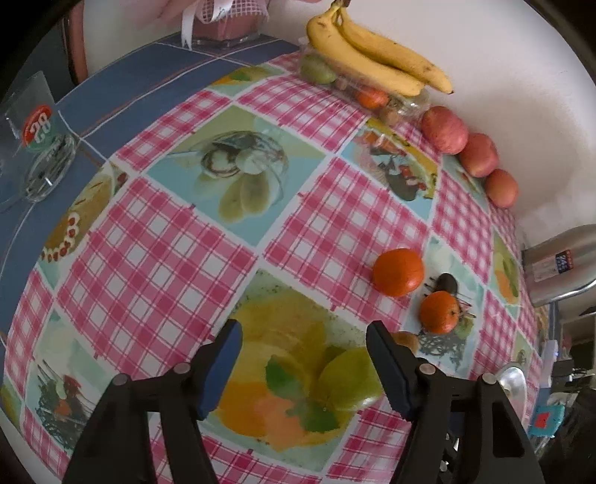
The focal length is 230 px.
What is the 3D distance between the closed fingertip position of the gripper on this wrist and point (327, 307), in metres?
0.033

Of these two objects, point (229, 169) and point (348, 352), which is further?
point (229, 169)

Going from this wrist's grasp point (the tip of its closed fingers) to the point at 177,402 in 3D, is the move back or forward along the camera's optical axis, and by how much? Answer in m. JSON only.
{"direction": "back", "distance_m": 0.077}

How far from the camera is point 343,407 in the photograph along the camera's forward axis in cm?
11.2

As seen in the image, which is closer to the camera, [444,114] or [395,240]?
[395,240]

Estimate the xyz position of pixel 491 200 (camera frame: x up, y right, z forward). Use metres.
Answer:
(0.109, 0.340, 0.293)

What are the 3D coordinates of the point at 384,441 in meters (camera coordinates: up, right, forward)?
(-0.149, 0.069, 0.136)

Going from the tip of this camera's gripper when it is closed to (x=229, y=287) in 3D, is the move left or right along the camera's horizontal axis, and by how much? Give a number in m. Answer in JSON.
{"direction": "left", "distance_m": 0.047}

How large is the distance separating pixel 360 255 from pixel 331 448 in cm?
15.3

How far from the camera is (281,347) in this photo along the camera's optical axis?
14.1 cm

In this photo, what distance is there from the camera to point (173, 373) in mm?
67

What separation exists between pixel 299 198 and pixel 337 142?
85 millimetres

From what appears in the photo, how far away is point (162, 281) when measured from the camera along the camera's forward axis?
12.9cm

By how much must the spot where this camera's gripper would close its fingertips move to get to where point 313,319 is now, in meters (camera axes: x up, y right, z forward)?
(-0.005, 0.008, 0.021)

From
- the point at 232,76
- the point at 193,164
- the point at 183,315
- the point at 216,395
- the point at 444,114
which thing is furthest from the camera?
the point at 444,114

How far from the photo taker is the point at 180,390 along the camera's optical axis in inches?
2.35

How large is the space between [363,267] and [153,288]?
0.504 ft

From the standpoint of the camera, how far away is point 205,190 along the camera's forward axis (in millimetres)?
155

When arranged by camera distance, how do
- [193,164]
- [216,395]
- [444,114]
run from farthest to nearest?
[444,114], [193,164], [216,395]

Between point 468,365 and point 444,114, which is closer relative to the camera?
point 468,365

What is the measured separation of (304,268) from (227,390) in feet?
0.321

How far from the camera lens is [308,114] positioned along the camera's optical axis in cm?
20.8

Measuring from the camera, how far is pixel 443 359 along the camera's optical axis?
17.4 cm

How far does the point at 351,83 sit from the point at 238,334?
307 millimetres

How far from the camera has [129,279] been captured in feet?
0.399

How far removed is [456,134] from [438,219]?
0.502ft

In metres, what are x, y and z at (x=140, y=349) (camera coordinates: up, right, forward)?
(-0.056, -0.103, 0.112)
